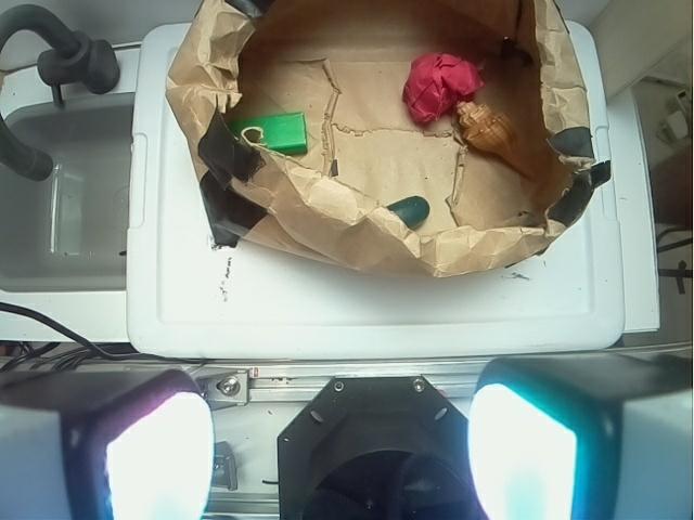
(1) How far is the shell near 488,128 from me, looking through this camera in inches?
Solution: 11 inches
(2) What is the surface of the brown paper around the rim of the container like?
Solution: It is crumpled and creased, with rough folds.
(3) What depth would a depth sensor at the camera report for the wad near 438,85 in inches?
Solution: 10 inches
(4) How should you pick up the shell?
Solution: Grip it gently around its widest part, so that it doesn't chip or slip.
(5) I need to know which of point 217,88 and point 251,352 is farther from the camera.
Solution: point 251,352
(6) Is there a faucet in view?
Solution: Yes, there is a dark faucet over the grey sink at the left.
